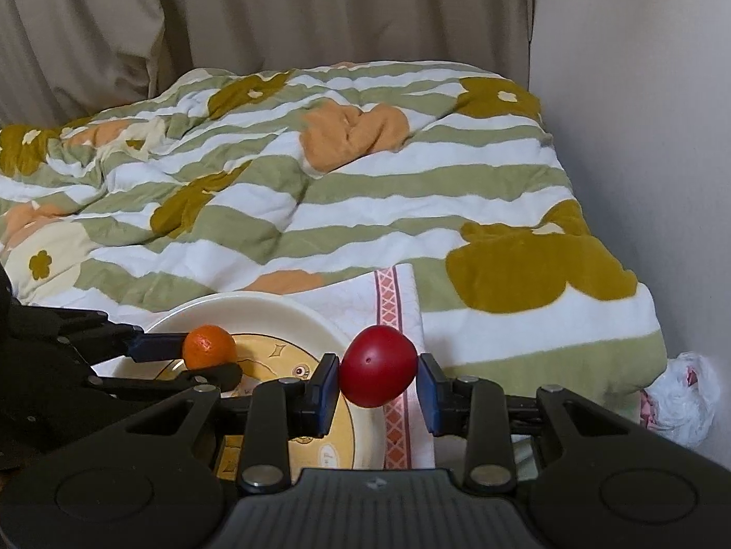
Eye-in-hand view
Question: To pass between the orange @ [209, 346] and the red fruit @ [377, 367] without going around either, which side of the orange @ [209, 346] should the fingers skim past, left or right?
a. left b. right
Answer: b

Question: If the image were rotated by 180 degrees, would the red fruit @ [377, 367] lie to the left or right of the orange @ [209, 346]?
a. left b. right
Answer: a

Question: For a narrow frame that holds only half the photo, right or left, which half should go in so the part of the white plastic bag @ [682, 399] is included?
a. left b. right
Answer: b

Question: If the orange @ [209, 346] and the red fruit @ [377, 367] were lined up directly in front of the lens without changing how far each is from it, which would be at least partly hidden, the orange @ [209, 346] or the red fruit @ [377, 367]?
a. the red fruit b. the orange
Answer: b

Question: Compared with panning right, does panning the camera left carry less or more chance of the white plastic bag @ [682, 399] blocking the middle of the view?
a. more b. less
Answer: b

